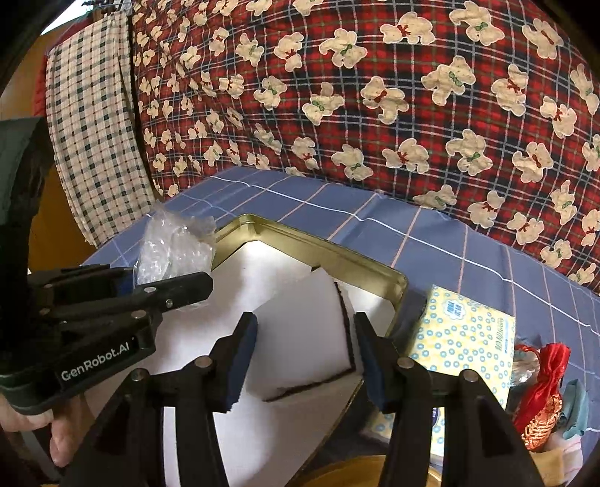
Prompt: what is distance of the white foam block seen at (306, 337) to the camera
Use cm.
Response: 9.6 centimeters

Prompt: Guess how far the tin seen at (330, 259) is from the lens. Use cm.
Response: 22.4 centimeters

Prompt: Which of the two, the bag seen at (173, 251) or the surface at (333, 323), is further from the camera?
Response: The bag seen at (173, 251)

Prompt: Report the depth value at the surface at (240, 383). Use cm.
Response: 7.7 centimeters

